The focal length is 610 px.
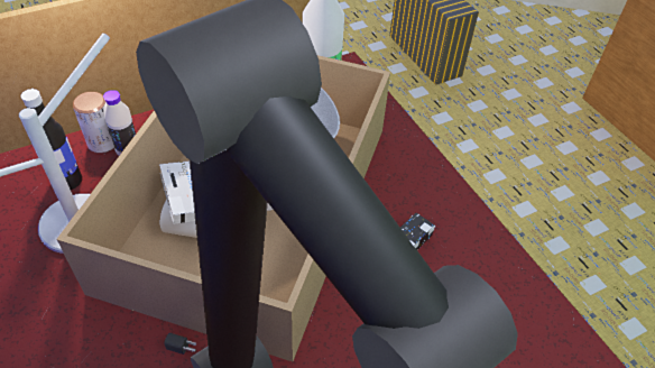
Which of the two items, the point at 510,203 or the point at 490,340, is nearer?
the point at 490,340

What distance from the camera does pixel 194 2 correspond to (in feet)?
4.949

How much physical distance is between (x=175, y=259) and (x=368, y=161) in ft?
1.478

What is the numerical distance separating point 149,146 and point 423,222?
1.801 feet

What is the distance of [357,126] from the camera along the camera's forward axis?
1411 mm

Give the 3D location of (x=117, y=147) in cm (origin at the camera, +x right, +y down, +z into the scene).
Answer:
(-45.0, -7.8, 131.3)

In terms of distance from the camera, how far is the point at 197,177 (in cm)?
44.7

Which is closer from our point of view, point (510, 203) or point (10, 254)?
point (10, 254)

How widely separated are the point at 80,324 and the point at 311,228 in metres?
0.824

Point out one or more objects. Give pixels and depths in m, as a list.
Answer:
- bottle (118, 121): 1.255 m
- charger (177, 343): 1.013 m

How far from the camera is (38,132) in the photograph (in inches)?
39.66

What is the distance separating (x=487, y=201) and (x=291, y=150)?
2267 mm

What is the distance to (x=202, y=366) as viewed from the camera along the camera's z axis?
0.812m

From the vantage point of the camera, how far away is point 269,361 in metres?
0.843

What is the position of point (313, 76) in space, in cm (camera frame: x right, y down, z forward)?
(-0.9, -6.7, 38.4)

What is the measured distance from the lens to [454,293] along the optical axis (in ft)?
1.383

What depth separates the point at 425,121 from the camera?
2.843m
